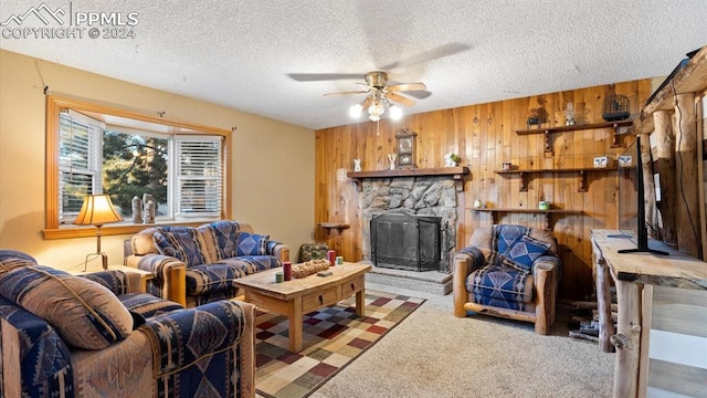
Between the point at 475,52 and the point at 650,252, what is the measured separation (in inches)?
76.0

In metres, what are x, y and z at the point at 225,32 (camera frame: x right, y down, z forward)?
(-0.95, -1.24, 2.43)

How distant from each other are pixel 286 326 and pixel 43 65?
10.5ft

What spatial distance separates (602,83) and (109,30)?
4.64 m

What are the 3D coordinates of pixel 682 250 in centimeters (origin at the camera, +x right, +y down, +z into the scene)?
(177, 28, 176)

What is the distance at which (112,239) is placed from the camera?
11.1ft

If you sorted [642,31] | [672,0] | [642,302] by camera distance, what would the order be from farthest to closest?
[642,31] → [672,0] → [642,302]

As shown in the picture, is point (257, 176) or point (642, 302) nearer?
point (642, 302)

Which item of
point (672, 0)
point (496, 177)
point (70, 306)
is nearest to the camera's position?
point (70, 306)

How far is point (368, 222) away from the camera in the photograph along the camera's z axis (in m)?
5.22

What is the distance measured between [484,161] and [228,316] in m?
3.76

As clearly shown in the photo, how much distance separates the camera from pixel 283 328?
2988 mm

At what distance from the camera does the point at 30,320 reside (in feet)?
3.72

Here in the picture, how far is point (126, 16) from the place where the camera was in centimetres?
221

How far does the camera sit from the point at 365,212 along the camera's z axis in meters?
5.26

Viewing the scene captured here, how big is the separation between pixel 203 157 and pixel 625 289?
14.4ft

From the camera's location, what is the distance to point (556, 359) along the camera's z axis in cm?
244

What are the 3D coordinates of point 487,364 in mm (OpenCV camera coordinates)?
(977, 1202, 2379)

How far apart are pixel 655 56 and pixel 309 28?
2.98 metres

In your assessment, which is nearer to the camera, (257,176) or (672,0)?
(672,0)

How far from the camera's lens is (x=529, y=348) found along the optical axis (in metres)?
2.61

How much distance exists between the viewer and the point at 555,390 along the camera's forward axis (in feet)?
6.72

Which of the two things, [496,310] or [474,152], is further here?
[474,152]
